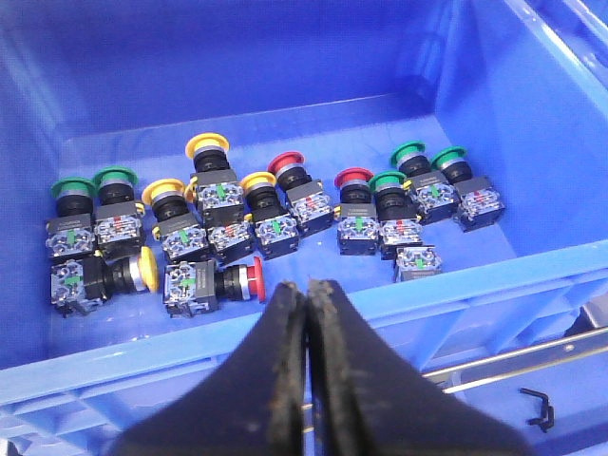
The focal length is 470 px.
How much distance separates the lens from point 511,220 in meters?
0.420

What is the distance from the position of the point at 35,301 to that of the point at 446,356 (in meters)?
0.307

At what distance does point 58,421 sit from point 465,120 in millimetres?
414

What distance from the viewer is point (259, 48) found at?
1.473 feet

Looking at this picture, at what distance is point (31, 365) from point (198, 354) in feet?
0.225

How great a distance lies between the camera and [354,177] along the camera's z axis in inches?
17.03

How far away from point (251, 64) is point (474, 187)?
243mm

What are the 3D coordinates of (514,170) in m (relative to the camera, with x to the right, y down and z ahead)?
(0.181, -0.033, 0.407)

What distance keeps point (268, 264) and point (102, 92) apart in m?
0.226

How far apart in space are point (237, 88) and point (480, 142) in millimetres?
245

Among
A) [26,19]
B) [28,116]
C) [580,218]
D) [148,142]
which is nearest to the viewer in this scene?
[580,218]

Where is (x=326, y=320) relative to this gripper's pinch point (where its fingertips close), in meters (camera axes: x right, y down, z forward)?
(0.005, -0.011, -0.026)

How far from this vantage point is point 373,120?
0.518 m

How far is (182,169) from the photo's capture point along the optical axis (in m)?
0.464

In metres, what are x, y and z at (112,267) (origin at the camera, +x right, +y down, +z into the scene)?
(-0.150, 0.046, 0.368)

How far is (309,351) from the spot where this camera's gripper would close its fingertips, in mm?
6

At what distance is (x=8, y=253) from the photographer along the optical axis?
319mm

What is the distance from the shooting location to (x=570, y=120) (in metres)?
0.337

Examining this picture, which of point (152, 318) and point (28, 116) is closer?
point (152, 318)

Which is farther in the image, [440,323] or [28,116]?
[28,116]

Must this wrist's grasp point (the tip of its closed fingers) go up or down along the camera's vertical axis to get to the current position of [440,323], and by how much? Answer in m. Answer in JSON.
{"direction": "down", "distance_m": 0.033}

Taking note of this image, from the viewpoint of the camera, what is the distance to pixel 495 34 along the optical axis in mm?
402

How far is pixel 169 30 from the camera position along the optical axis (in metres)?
0.410

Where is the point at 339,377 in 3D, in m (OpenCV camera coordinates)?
(0.005, 0.026, 0.071)

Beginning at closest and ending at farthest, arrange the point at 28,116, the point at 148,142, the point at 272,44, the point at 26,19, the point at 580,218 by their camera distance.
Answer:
the point at 580,218 → the point at 26,19 → the point at 28,116 → the point at 272,44 → the point at 148,142

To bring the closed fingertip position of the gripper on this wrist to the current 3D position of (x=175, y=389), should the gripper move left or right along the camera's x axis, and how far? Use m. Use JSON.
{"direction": "left", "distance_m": 0.067}
